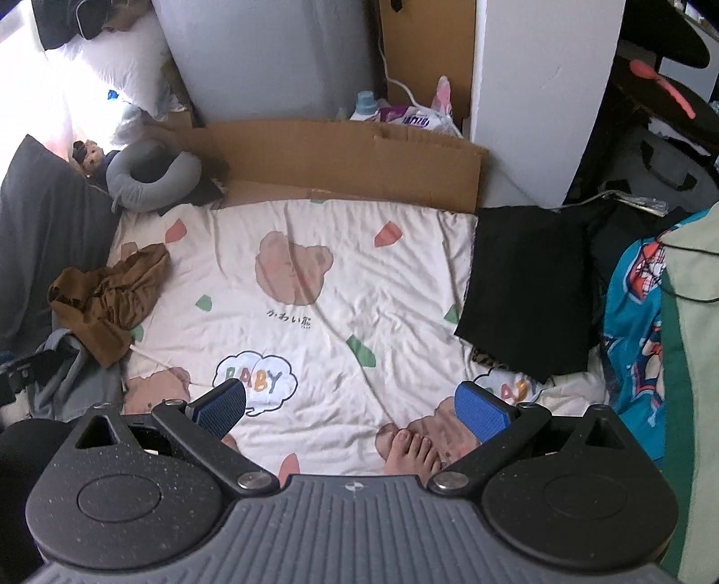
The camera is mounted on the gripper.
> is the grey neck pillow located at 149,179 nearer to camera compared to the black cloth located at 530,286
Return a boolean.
False
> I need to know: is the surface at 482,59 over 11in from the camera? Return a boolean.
True
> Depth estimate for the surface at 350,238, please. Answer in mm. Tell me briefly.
Measured from the camera, the surface at 350,238 is 745mm away.
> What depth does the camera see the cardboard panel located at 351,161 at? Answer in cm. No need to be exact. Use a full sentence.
From the lens, the cardboard panel located at 351,161 is about 74cm away.
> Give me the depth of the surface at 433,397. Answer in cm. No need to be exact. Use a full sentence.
Seen from the camera, the surface at 433,397 lies at a depth of 55cm.
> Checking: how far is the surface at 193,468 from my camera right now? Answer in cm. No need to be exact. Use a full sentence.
From where the picture was taken, the surface at 193,468 is about 6cm away.
